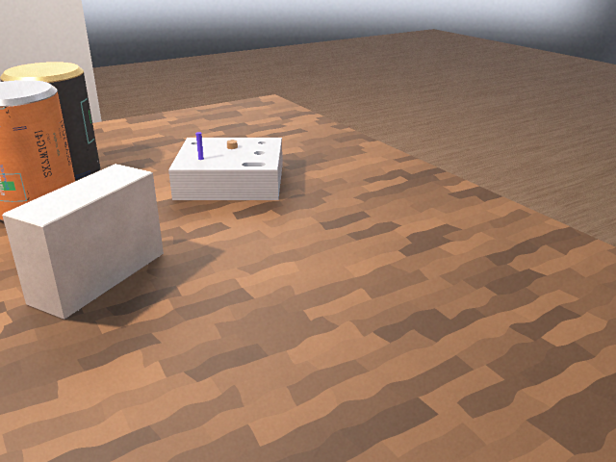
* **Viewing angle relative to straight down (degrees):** 63
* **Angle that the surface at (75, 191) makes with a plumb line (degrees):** 90
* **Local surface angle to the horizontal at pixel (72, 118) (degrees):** 90
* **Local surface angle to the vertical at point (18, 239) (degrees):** 0
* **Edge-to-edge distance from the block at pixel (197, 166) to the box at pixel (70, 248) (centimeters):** 8.8
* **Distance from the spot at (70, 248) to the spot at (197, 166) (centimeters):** 19.1
